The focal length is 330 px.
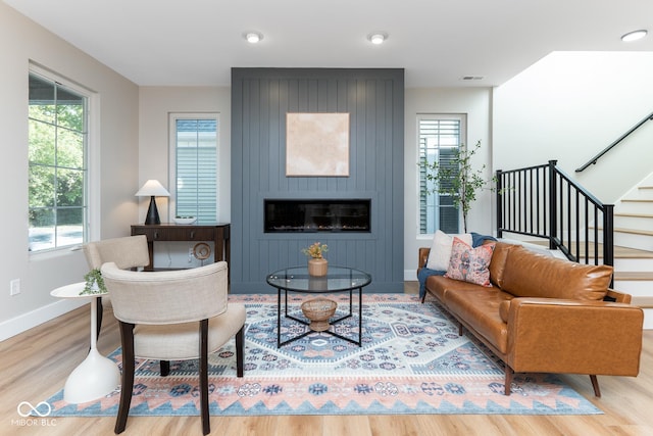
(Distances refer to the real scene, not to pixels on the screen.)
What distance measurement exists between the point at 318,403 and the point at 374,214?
2.67m

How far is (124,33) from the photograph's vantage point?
10.8 ft

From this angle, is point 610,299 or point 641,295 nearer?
point 610,299

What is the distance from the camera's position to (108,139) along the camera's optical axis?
4188mm

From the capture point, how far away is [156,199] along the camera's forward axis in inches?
193

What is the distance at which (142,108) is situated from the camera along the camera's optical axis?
486 centimetres

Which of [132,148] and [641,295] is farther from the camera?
[132,148]

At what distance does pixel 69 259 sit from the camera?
139 inches

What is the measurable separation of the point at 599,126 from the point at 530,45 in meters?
2.09

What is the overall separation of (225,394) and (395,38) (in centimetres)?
345

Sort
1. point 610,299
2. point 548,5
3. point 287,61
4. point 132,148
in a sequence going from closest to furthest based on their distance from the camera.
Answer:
point 610,299 → point 548,5 → point 287,61 → point 132,148

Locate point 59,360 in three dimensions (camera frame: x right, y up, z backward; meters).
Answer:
(-1.92, -1.03, -2.40)

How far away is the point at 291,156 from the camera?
4.22 metres

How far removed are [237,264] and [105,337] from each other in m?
1.62

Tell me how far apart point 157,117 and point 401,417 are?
492 cm

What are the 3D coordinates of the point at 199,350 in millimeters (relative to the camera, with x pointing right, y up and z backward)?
(-633, -661, -1661)

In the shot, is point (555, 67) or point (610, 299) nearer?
point (610, 299)

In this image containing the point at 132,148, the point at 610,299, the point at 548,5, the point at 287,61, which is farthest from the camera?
the point at 132,148

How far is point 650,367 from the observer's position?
2330 millimetres

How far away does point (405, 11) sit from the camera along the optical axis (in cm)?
290

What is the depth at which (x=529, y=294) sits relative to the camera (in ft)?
8.17

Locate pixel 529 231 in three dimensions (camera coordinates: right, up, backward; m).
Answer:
(2.89, -0.19, -4.76)

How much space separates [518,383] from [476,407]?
466 millimetres
